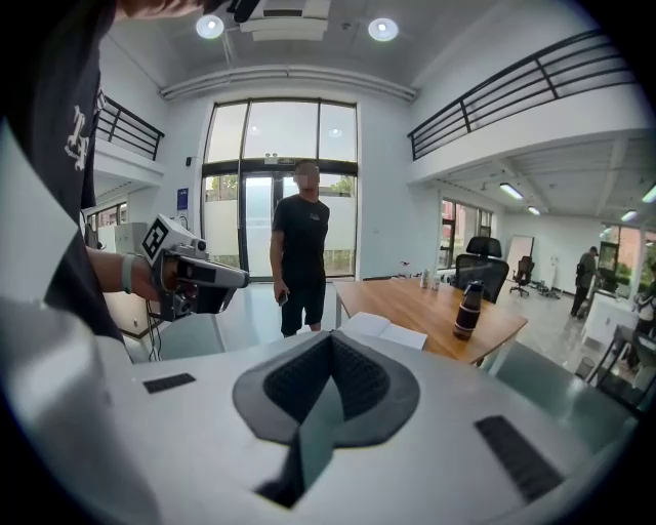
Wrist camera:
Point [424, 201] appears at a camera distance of 11.5 feet.
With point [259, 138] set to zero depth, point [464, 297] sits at -7.7 feet.
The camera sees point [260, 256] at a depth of 10.9 feet.
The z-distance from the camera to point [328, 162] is 10.5 feet.
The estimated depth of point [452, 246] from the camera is 13.9 feet.
